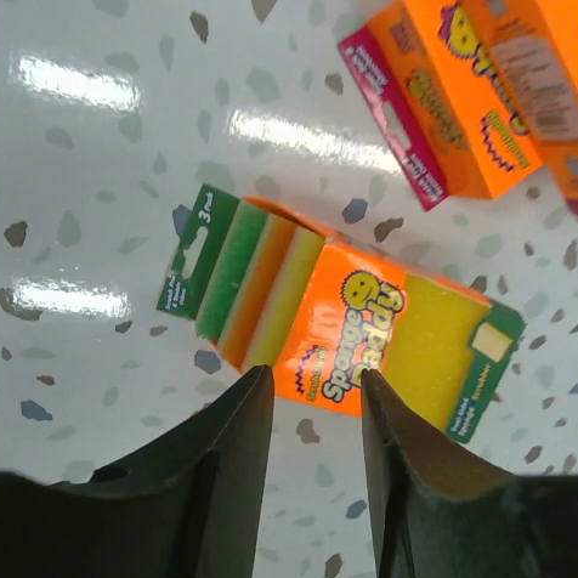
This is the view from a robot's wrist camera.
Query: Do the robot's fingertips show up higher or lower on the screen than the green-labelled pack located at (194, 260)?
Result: The robot's fingertips are lower in the 2D image.
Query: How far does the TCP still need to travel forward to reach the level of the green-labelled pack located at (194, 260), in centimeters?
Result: Roughly 9.3 cm ahead of the tips.
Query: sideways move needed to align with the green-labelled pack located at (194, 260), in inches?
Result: My estimate is 2.6 in left.
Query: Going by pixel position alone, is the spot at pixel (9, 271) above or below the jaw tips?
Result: The spot at pixel (9, 271) appears above the jaw tips in the picture.
